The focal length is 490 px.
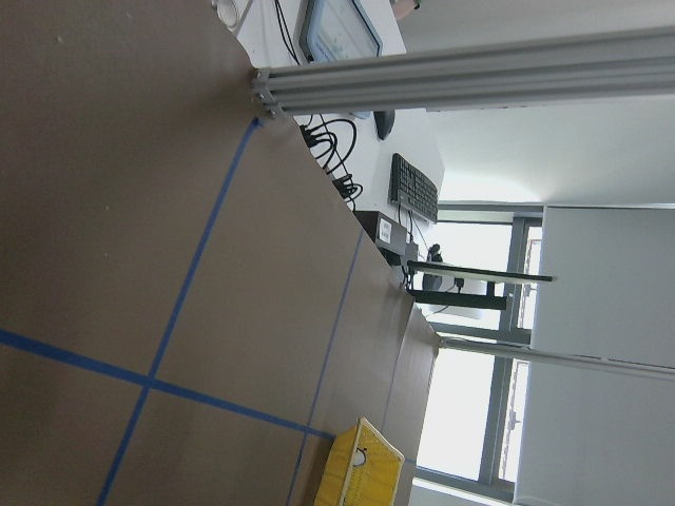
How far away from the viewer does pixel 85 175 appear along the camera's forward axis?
42.2 cm

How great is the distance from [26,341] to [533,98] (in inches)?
20.64

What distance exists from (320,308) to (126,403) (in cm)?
39.8

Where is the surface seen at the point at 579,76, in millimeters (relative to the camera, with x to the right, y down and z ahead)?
(237, -175, 478)

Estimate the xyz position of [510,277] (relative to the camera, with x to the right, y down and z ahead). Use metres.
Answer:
(0.372, 0.049, 1.049)

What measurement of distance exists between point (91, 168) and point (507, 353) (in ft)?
4.44

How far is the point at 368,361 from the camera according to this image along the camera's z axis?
1052 millimetres

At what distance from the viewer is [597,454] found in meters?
2.38

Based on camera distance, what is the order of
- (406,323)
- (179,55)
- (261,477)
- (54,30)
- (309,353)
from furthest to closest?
(406,323) > (309,353) > (261,477) > (179,55) > (54,30)

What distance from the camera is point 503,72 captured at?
50.1cm

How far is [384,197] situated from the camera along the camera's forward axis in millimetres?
1352

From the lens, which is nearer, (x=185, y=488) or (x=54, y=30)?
(x=54, y=30)

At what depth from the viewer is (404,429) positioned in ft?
4.37

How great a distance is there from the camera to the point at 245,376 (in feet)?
2.15

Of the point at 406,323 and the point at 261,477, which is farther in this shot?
the point at 406,323

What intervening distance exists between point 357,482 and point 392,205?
2.434 ft

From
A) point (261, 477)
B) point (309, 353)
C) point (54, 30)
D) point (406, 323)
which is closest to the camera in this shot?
point (54, 30)

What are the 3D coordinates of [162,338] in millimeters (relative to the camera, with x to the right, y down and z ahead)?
(-185, 89, 518)

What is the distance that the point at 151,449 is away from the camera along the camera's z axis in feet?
1.69

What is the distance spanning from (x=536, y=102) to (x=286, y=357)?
0.49 m

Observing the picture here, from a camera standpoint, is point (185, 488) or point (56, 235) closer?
point (56, 235)

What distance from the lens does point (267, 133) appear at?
652 mm

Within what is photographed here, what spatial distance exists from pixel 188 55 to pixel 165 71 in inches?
1.56
